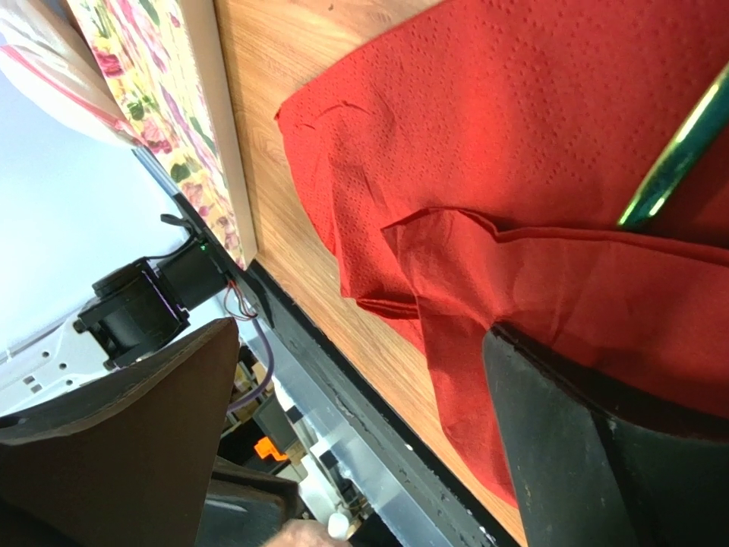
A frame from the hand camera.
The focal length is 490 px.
What is the distance between the camera and the surface at (535, 444)?

roughly 4.2 inches

So how far is the surface at (103, 417) from the surface at (535, 444)?

roughly 3.4 inches

Tell me the distance between the surface at (438, 392) and the surface at (632, 398).

roughly 3.7 inches

How much deeper does the surface at (438, 392) sit in the image than the surface at (516, 218)?

roughly 2.4 inches

